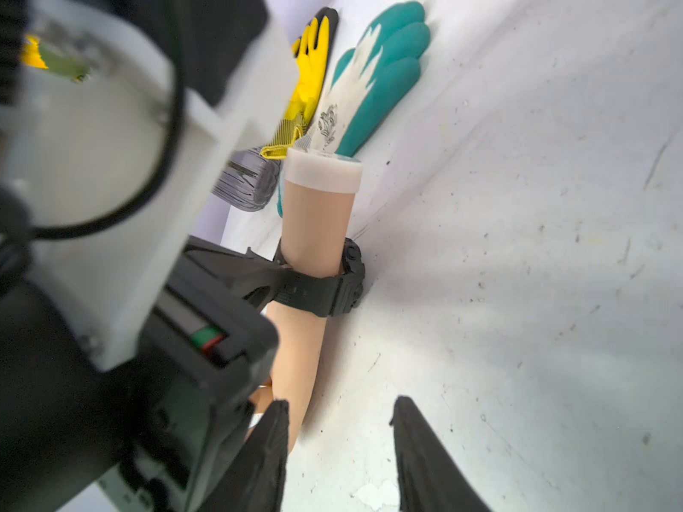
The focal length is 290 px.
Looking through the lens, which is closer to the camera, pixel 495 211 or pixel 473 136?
pixel 495 211

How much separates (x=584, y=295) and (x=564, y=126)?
0.074 m

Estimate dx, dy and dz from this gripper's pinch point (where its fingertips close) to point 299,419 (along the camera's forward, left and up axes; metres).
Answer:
(0.108, 0.029, -0.058)

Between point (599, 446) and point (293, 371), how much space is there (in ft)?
0.494

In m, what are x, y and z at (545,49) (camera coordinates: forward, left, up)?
(0.151, -0.108, 0.102)

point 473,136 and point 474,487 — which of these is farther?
point 473,136

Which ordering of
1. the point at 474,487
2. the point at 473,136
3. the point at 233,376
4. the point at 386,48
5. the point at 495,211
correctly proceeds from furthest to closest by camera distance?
the point at 386,48, the point at 473,136, the point at 495,211, the point at 474,487, the point at 233,376

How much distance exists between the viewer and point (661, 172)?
0.345ft

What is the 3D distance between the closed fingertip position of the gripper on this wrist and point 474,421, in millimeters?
74

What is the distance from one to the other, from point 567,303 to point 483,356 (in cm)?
4.1

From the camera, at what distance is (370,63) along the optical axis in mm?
243

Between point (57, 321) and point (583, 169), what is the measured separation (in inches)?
7.33

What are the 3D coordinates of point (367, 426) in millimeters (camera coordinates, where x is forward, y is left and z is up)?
(178, -16, -97)

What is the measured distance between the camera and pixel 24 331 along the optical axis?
61mm

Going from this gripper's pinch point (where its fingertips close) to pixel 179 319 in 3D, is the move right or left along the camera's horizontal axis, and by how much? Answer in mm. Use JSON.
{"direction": "left", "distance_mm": 41}

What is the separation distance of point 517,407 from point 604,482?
1.17 inches

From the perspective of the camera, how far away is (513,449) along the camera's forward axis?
0.119 meters

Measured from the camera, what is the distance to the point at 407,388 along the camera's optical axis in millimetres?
164

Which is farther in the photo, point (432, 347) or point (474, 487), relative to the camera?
point (432, 347)

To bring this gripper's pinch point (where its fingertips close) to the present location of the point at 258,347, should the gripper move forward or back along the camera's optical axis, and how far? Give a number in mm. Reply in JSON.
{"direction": "back", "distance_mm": 19}

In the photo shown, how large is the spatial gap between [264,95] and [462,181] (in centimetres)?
13.0

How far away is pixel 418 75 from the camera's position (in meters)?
0.223

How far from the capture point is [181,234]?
69 millimetres

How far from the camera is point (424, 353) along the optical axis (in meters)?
0.161

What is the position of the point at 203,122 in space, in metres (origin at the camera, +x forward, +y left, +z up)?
(0.063, 0.031, 0.028)

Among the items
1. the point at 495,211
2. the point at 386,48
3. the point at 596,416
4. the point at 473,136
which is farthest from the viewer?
the point at 386,48

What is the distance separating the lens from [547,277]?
12.5 centimetres
